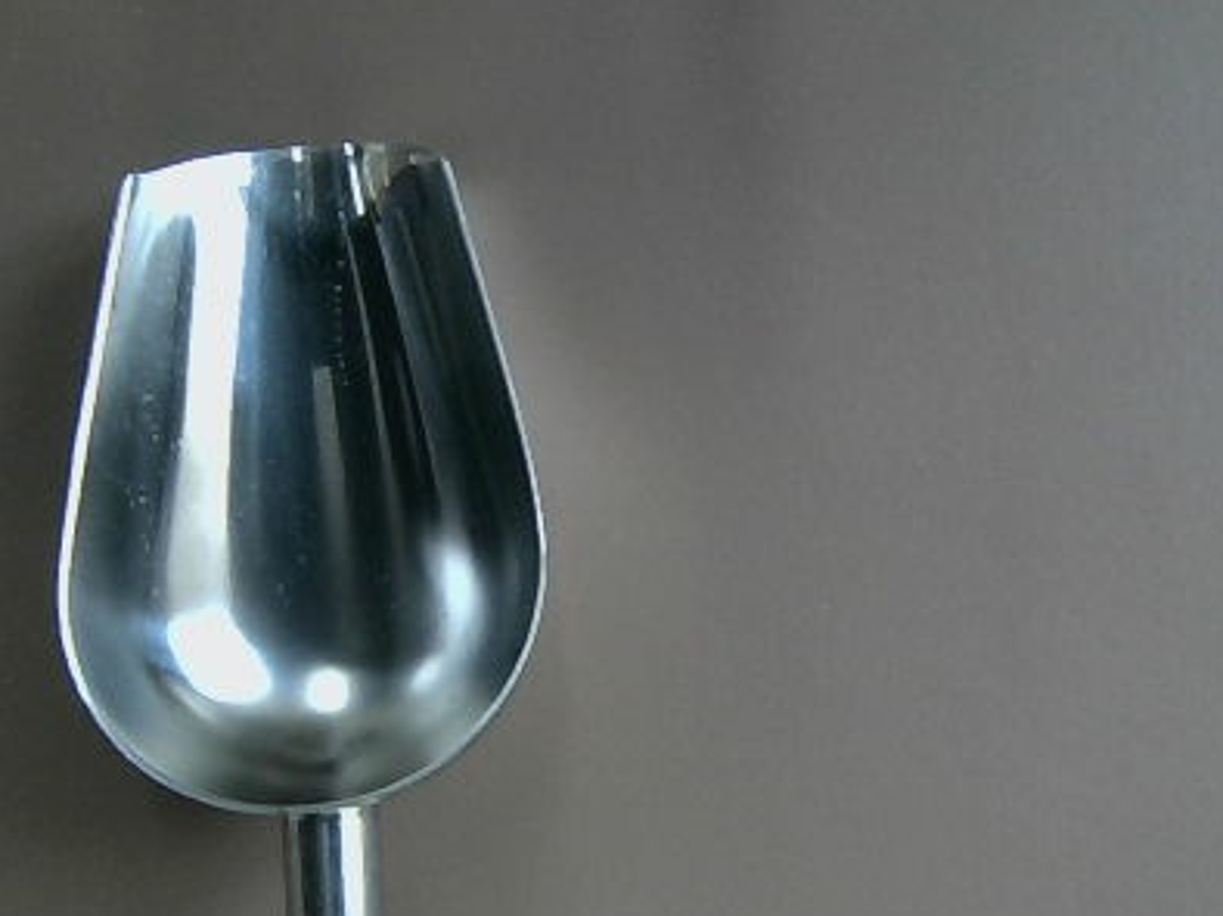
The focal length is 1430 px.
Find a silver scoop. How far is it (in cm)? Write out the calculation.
Position in the image: (299, 579)
Opposite edges: (75, 681), (469, 737)
Size in the image = sqrt((469 - 75)^2 + (737 - 681)^2) = 398 px
Actual size ≈ 7.7 cm
Distance from the camera = focal length * actual size / size in the image = 1430 * 7.7 / 398 = 27.7 cm
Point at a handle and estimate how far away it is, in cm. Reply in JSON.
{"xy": [327, 849], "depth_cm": 29.5}
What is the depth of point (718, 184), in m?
0.321
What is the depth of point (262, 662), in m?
0.296
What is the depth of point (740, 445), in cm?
32.4
